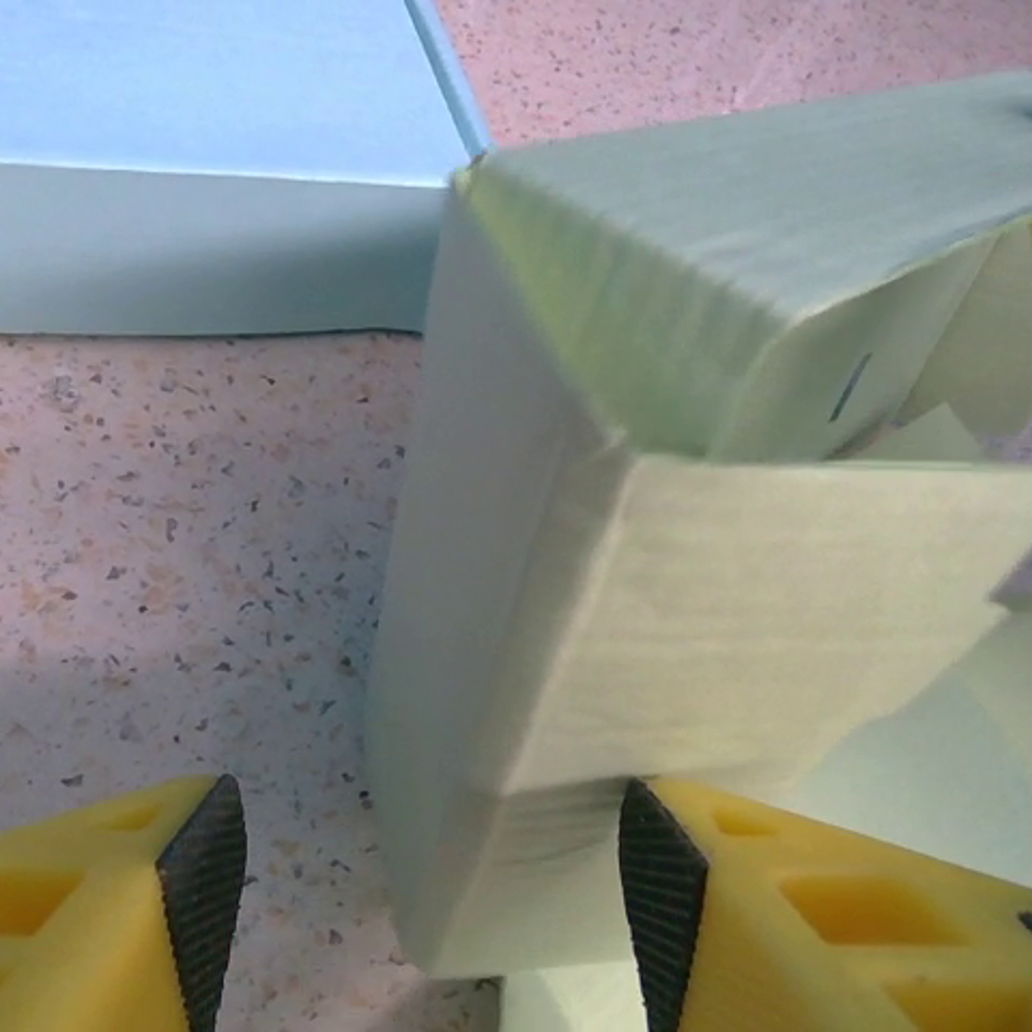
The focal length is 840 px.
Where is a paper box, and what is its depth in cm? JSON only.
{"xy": [643, 581], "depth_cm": 6.9}
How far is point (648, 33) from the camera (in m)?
0.316
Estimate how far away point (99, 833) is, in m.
0.074
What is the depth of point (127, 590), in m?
0.154
